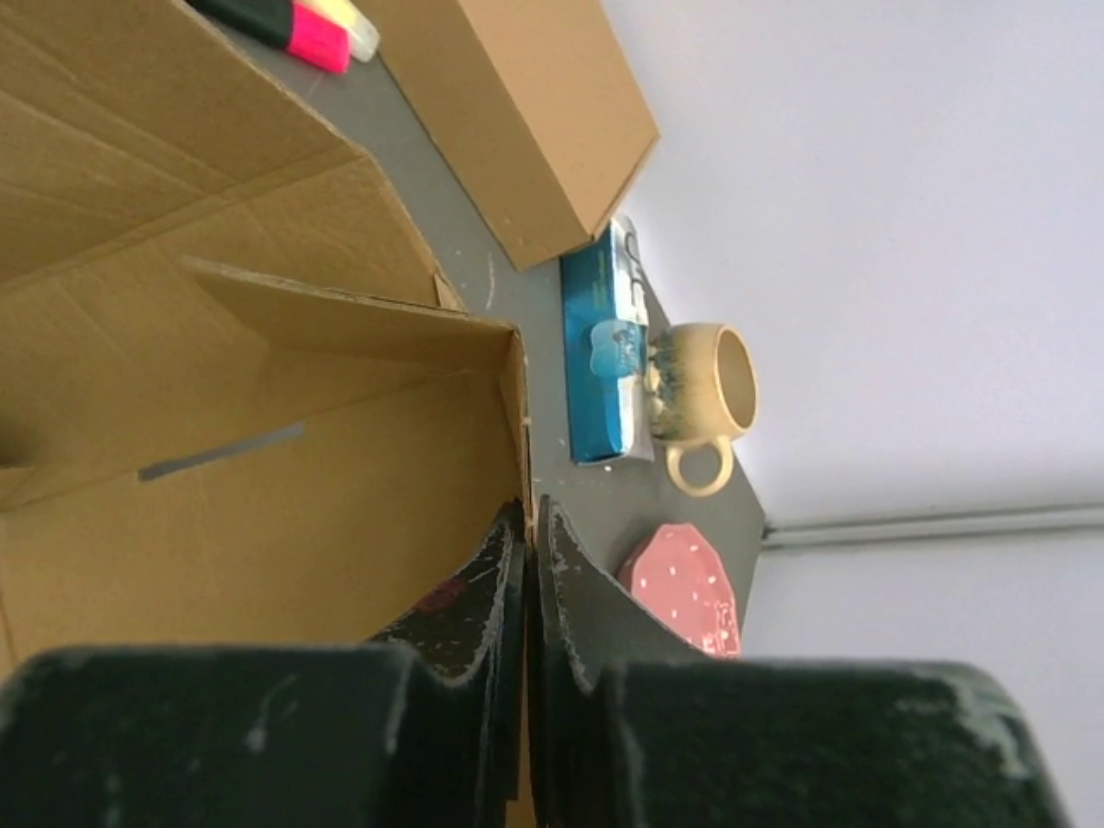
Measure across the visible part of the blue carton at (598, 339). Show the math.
Real size ≈ 6.0 cm
Edge pixels: (564, 341), (645, 337)
Size in pixels = √((645 − 564)² + (341 − 337)²) = 81 px
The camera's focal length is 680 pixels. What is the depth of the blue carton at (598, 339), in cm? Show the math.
Distance from the camera = focal length × real size / size in pixels = 680 × 6.0 / 81 = 50.4 cm
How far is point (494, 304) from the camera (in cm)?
44.4
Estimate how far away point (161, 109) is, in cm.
11.4
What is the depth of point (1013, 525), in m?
0.667
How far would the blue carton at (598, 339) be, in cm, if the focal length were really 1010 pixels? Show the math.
Distance from the camera = focal length × real size / size in pixels = 1010 × 6.0 / 81 = 74.8 cm
